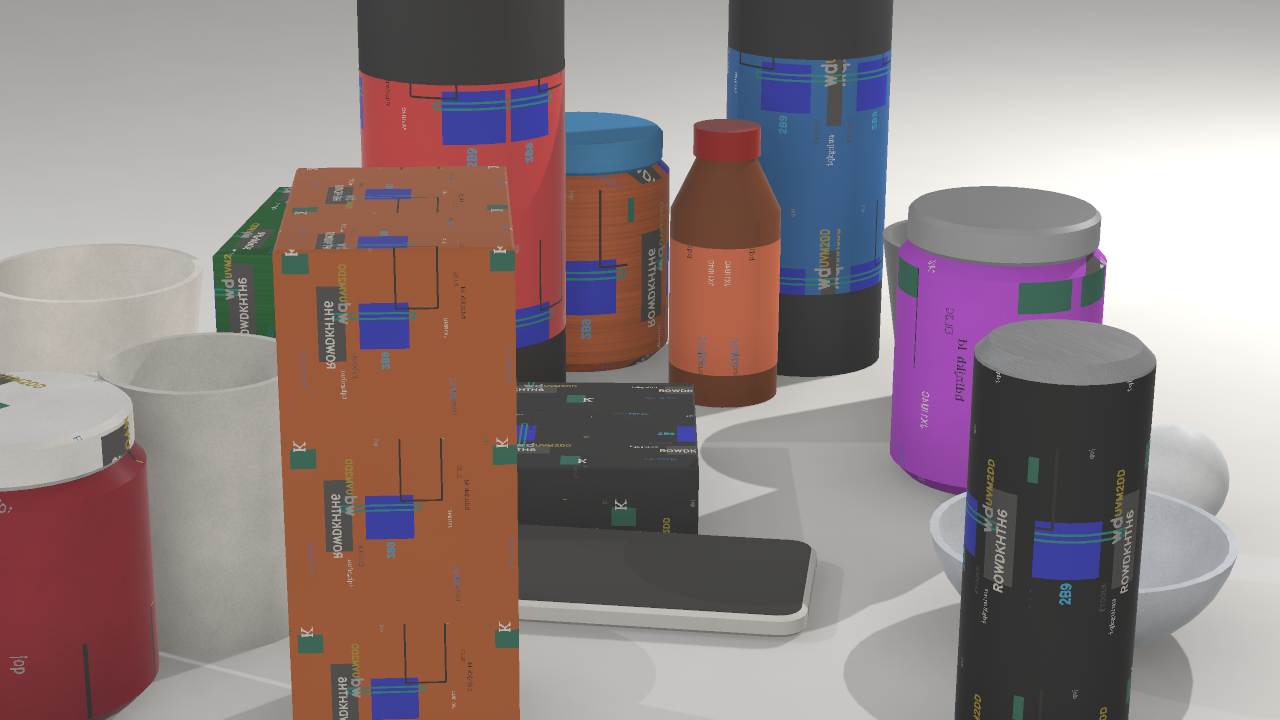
The scene depth at pixel 677,8 is 2.12 m.
Depth-wise, the bottle at 725,270 exceeds the phone at 664,580 by 0.19 m.
The depth of the box at 399,442 is 0.62 m.
